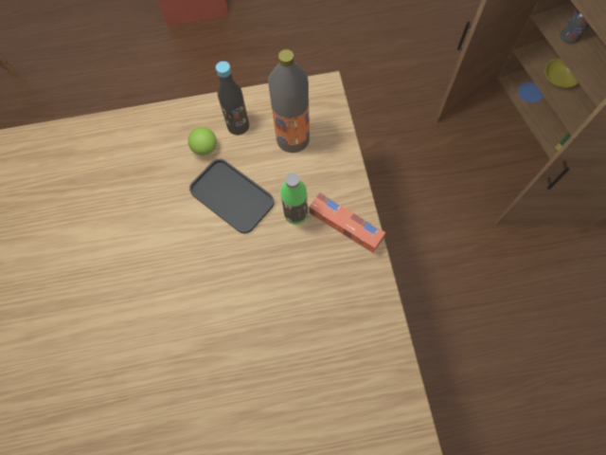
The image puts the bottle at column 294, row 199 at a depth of 1.06m.
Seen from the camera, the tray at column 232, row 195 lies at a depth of 1.22m.
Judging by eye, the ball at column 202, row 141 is 1.20m from the camera.
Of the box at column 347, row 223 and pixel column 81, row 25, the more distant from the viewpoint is pixel column 81, row 25.
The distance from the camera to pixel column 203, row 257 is 1.16m.
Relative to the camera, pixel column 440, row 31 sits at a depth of 2.18m.
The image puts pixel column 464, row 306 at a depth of 1.72m.
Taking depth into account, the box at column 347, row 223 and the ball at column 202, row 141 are 0.41m apart.
